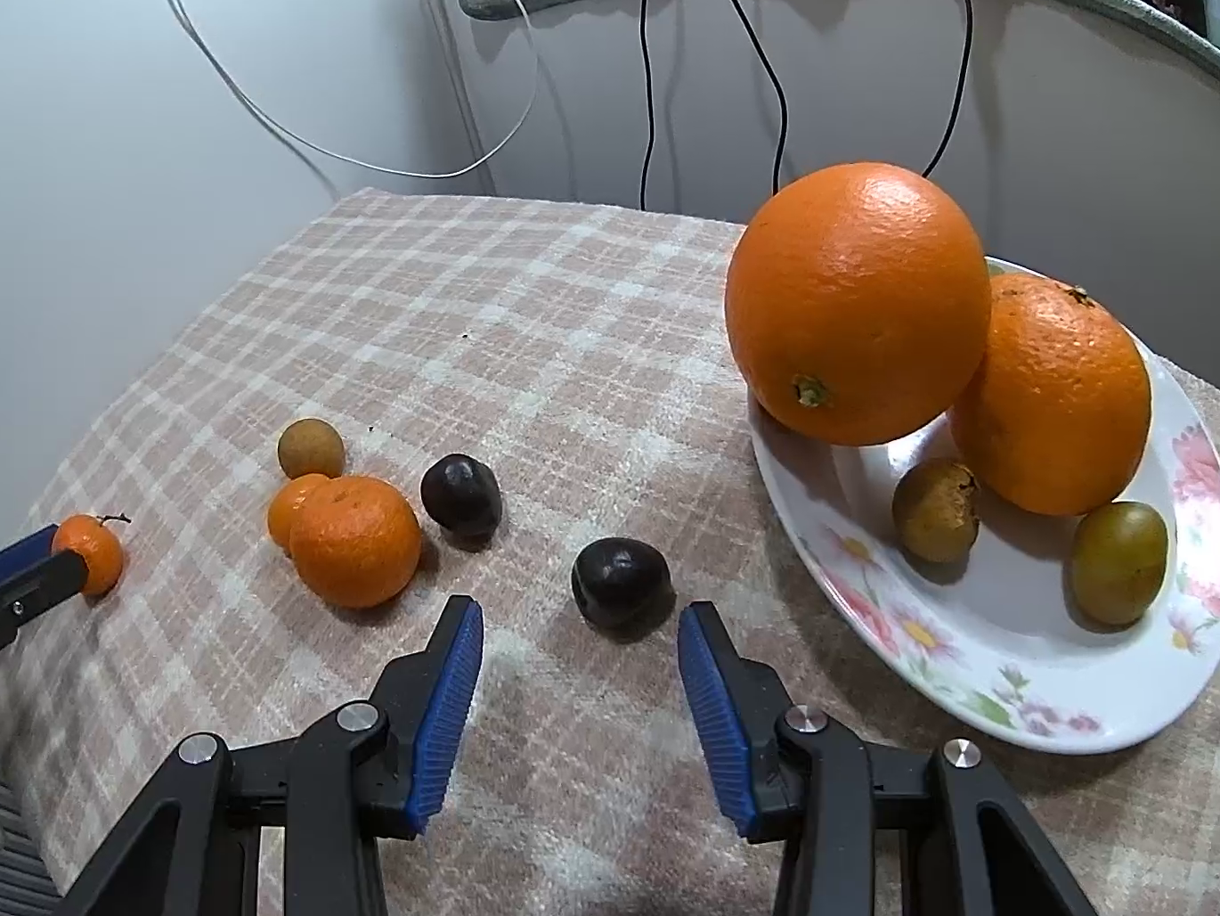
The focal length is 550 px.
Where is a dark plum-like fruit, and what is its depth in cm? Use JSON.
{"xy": [622, 581], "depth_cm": 12.7}
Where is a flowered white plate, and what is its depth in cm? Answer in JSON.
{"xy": [1015, 714], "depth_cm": 7.5}
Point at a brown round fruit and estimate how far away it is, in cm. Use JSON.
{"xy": [312, 448], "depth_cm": 18.0}
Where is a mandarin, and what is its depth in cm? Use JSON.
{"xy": [355, 540], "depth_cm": 13.6}
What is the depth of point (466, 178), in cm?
51.9
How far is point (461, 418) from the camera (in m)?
0.198
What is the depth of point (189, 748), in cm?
5.9
